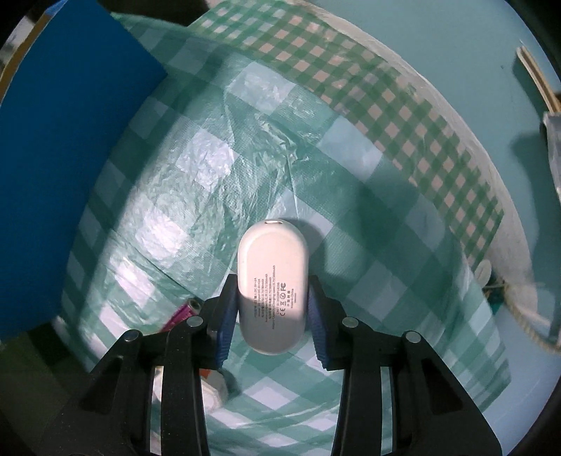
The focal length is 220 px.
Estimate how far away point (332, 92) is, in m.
0.114
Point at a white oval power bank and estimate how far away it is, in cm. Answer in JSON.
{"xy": [273, 249], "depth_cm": 10.4}
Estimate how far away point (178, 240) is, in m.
0.131
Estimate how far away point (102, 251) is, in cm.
13.8
